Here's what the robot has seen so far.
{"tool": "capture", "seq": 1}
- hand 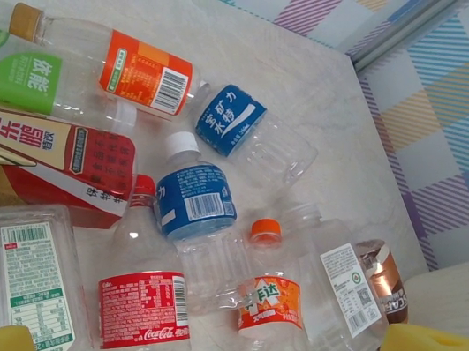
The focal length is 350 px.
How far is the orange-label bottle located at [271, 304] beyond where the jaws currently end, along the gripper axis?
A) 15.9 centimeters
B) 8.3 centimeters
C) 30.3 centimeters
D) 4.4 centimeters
A) 15.9 centimeters
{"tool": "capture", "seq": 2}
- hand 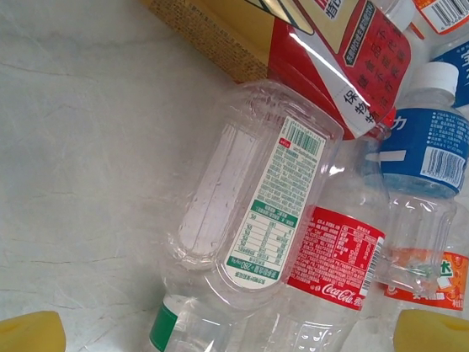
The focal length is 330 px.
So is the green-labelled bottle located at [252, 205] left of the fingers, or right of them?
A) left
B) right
B) right
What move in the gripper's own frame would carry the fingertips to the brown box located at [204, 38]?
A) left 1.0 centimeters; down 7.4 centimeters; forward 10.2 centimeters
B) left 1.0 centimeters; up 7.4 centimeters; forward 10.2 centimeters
B) left 1.0 centimeters; up 7.4 centimeters; forward 10.2 centimeters
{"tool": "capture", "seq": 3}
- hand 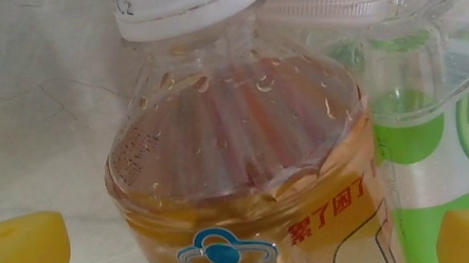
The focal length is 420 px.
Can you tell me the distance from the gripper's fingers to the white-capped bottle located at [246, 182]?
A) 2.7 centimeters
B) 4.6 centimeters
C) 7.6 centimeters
A) 2.7 centimeters
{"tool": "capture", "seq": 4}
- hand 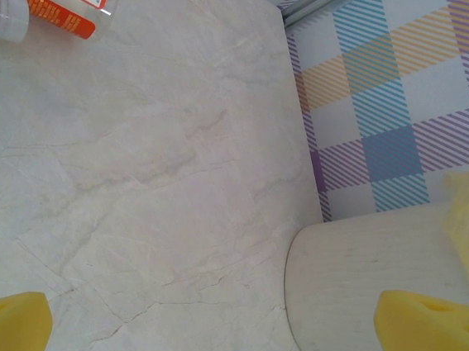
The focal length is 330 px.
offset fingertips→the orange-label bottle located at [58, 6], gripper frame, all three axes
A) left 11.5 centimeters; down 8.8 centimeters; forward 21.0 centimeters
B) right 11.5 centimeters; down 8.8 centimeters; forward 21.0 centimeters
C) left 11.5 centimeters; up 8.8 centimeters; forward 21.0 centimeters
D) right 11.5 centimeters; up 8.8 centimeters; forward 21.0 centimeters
C) left 11.5 centimeters; up 8.8 centimeters; forward 21.0 centimeters
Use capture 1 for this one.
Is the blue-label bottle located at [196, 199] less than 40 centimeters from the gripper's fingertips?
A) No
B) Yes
B) Yes
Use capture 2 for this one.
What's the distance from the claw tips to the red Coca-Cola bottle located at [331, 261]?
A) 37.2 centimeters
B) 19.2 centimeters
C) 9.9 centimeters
C) 9.9 centimeters
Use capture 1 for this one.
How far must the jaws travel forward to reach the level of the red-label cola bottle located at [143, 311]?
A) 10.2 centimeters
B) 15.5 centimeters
A) 10.2 centimeters
